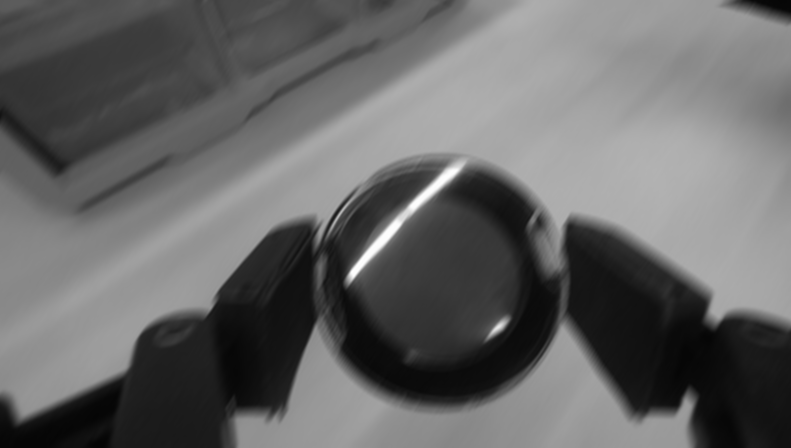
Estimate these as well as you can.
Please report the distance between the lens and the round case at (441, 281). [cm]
8.3 centimeters
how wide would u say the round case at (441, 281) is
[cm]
5.1 centimeters
